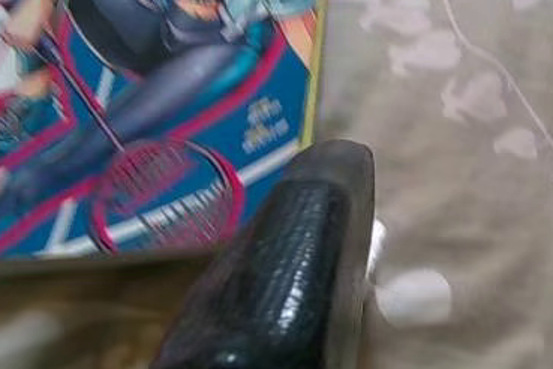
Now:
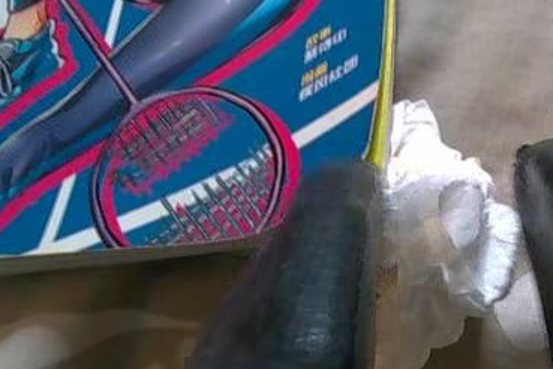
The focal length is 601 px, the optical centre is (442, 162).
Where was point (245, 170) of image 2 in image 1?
[204, 199]
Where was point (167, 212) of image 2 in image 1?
[145, 227]
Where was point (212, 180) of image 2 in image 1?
[179, 206]
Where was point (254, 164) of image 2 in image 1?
[210, 195]
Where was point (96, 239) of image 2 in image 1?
[91, 245]
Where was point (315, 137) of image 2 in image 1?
[256, 178]
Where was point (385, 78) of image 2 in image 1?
[306, 137]
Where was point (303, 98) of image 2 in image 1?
[246, 148]
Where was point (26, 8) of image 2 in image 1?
[32, 73]
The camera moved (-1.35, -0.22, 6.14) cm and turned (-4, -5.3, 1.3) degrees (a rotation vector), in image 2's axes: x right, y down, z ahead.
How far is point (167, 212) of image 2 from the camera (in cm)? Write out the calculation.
Same point in image 1: (145, 227)
Lens distortion: small
Corrected for the turn = (145, 227) rotated by (4, 5.3, -1.3) degrees = (214, 189)
Shift in x = 214 - 167 = 47 px
Pixels from centre = 214 - 442 = -228 px
Depth = (focal length * move right - pixels from centre * move ahead) / shift = (601 * (-1.35) - (-228) * 6.14) / 47 = (-811.35 - (-1399.92)) / 47 = 588.57 / 47 = 12.5 cm
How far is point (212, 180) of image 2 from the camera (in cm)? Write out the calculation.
Same point in image 1: (179, 206)
Lens distortion: small
Corrected for the turn = (179, 206) rotated by (4, 5.3, -1.3) degrees = (244, 168)
Shift in x = 244 - 212 = 32 px
Pixels from centre = 244 - 442 = -198 px
Depth = (focal length * move right - pixels from centre * move ahead) / shift = (601 * (-1.35) - (-198) * 6.14) / 32 = (-811.35 - (-1215.72)) / 32 = 404.37 / 32 = 12.6 cm
